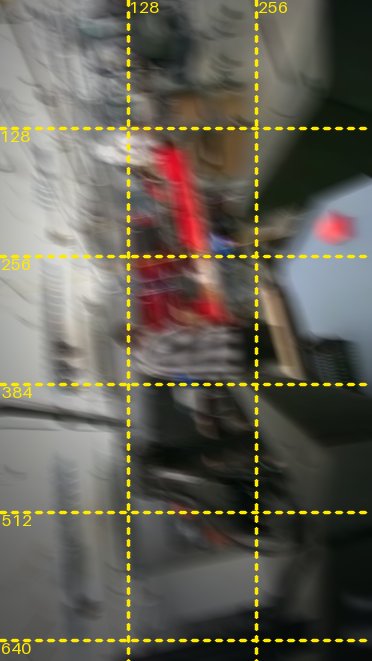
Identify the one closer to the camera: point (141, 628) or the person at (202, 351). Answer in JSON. {"value": "person at (202, 351)"}
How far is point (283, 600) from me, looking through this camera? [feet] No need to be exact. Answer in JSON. {"value_ft": 2}
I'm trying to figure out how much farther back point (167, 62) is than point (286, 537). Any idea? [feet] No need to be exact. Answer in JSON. {"value_ft": 10}
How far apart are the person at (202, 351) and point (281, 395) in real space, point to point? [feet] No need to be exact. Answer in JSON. {"value_ft": 6}
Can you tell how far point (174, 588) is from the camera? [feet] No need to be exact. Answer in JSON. {"value_ft": 15}
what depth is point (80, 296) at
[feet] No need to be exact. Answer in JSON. {"value_ft": 16}
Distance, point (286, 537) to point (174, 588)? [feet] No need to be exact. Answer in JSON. {"value_ft": 18}
